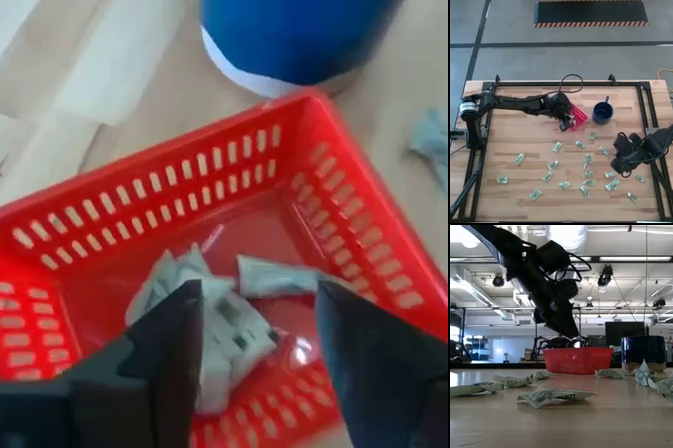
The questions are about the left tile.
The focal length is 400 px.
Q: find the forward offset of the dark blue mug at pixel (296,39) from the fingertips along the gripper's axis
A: 102 millimeters.
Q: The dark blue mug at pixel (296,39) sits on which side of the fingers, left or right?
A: Right.
